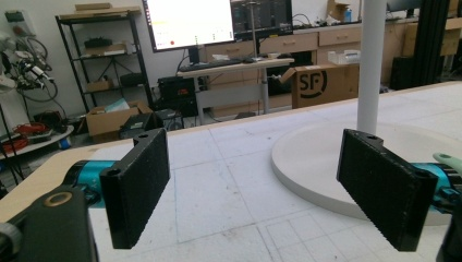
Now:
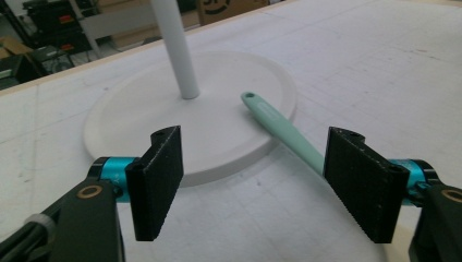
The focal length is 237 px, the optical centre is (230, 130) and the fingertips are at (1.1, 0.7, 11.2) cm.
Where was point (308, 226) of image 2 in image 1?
out of view
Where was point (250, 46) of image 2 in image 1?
[397, 121]
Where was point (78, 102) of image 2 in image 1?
[249, 144]
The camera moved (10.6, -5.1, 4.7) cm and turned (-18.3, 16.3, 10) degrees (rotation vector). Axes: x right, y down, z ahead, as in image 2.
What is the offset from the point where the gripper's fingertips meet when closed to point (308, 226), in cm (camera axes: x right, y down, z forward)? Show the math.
Same point in image 1: out of view, so can't triangulate
Depth ≈ 13.7 cm
Right of the camera = (x - centre x) · depth / focal length = (308 - 230) · 13.7 / 237 = 4.5 cm
Down from the camera = (y - centre y) · depth / focal length = (226 - 130) · 13.7 / 237 = 5.5 cm
Offset = (right, down, depth) - fingertips = (4.5, 5.5, 13.7) - (1.1, 0.7, 11.2) = (3.4, 4.8, 2.5) cm
Between the fingers? no
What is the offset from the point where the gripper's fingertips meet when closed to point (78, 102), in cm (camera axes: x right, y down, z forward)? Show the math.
Same point in image 1: (249, 144)
Lens distortion: small
Corrected for the turn = (249, 144) rotated by (18.3, -16.3, -10) degrees = (175, 69)
Disparity in x = 175 - 78 = 97 px
Pixels from centre = 175 - 230 = -55 px
Depth = (focal length · move right - pixels from centre · move ahead) / disparity = (237 · 10.6 - (-55) · 4.7) / 97 = (2512.2 - (-258.5)) / 97 = 2770.7 / 97 = 28.6 cm
Right of the camera = (x - centre x) · depth / focal length = (78 - 230) · 28.6 / 237 = -18.3 cm
Down from the camera = (y - centre y) · depth / focal length = (102 - 130) · 28.6 / 237 = -3.4 cm
Offset = (right, down, depth) - fingertips = (-18.3, -3.4, 28.6) - (1.1, 0.7, 11.2) = (-19.4, -4.1, 17.4) cm
Between the fingers? no
